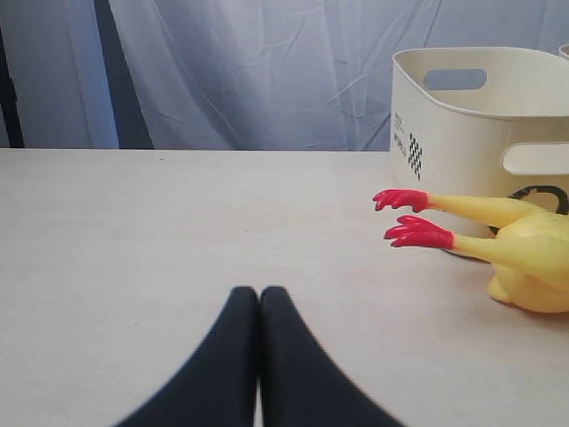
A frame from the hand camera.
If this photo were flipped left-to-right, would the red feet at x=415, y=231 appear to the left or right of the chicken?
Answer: right
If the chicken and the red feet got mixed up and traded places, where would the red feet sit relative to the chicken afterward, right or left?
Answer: right
